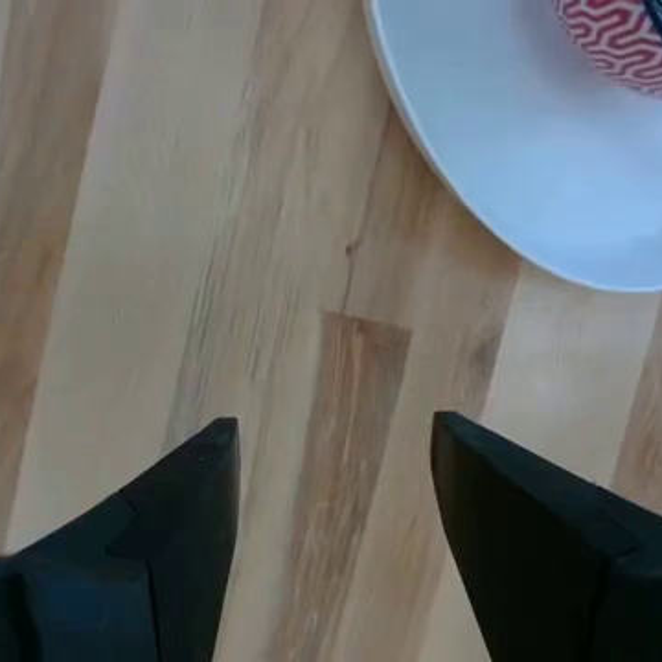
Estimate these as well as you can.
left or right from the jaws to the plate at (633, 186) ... Right.
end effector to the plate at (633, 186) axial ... 17.1 cm.
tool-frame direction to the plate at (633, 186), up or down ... Up.
